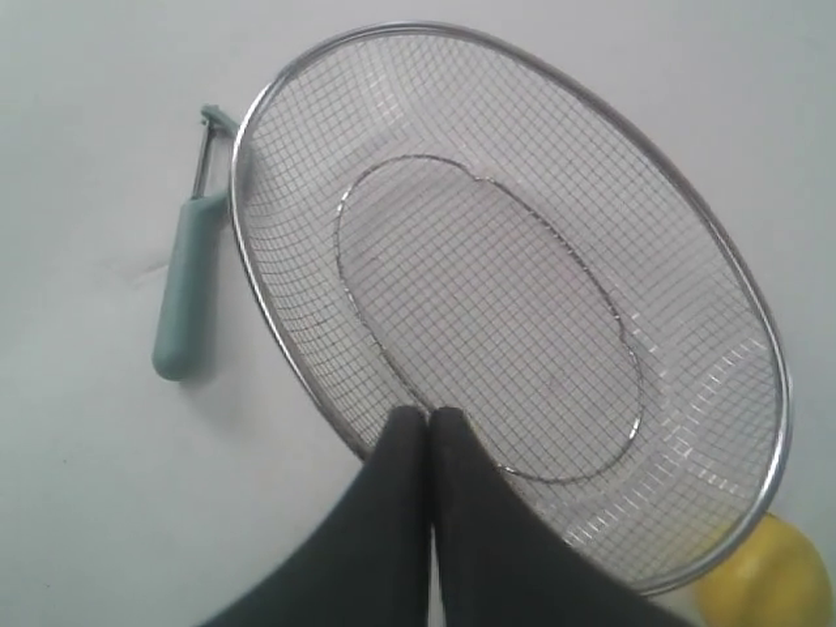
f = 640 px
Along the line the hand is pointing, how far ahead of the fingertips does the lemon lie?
4.6 inches
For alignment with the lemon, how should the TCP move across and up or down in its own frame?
right by 6.1 inches, down by 5.8 inches
